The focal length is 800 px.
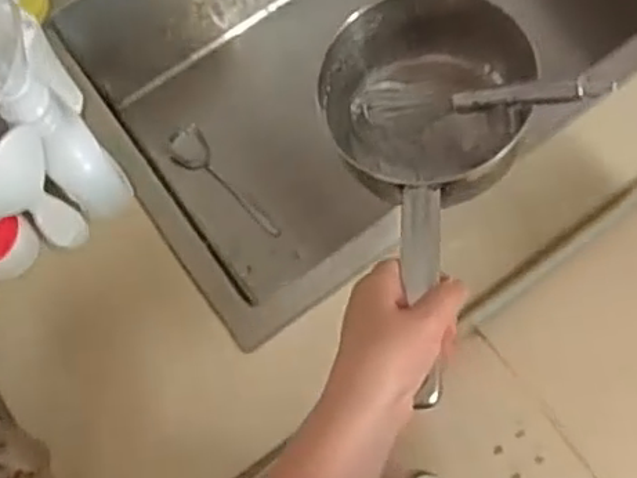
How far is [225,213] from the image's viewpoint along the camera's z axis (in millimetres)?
914

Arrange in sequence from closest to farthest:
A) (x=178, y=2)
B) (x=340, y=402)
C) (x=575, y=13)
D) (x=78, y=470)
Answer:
(x=340, y=402) → (x=78, y=470) → (x=178, y=2) → (x=575, y=13)

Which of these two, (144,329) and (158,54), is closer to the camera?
(144,329)

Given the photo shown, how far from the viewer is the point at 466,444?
1459 mm

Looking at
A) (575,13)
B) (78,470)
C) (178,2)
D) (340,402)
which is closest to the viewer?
(340,402)

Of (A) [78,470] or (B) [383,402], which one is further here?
(A) [78,470]

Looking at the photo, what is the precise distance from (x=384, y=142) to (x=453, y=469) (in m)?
0.946

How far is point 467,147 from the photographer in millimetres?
653

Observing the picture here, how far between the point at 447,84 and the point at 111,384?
1.203 ft

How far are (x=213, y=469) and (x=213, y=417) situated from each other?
0.127ft

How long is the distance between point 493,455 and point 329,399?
1093 mm

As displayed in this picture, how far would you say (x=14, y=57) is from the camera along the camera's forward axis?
19.52 inches

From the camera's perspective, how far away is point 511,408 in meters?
1.487

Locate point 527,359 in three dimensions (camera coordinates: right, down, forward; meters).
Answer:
(0.381, 0.220, 1.506)

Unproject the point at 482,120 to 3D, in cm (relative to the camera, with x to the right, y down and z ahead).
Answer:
(13.3, -9.6, 65.2)

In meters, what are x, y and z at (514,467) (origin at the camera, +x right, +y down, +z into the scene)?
(0.345, 0.403, 1.462)

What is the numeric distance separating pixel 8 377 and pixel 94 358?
0.076 meters

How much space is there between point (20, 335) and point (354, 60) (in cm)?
35.5

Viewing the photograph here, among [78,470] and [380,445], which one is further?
[78,470]

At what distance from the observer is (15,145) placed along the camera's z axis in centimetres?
52.5

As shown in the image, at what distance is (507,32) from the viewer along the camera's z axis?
1.910 ft

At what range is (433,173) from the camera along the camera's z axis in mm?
653

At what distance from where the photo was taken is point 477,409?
1480 millimetres
